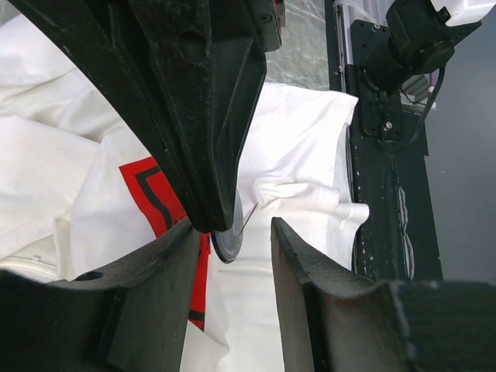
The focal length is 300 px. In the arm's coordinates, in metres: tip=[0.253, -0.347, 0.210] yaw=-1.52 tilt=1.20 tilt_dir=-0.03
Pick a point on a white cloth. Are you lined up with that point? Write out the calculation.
White cloth: pixel (71, 218)
Spot straight below the gripper: (234, 223)
Offset right in the picture ≈ -0.105 m
Offset up in the picture ≈ 0.016 m
Picture right, in the arm's axes = (cos(yaw), sin(yaw)) = (cos(-1.52), sin(-1.52)) = (0.051, -0.999)
Picture up, in the arm's axes = (-sin(yaw), cos(yaw)) = (0.999, 0.051)
Move = offset right * picture right + offset up * picture up = -0.105 * (0.051, -0.999) + 0.016 * (0.999, 0.051) = (0.011, 0.106) m
New position = tip + move = (0.253, -0.347) + (0.011, 0.106) = (0.264, -0.241) m
Length of the move = sqrt(0.011^2 + 0.106^2) = 0.107 m
Lined up (within 0.02 m)? 0.107 >= 0.02, so no
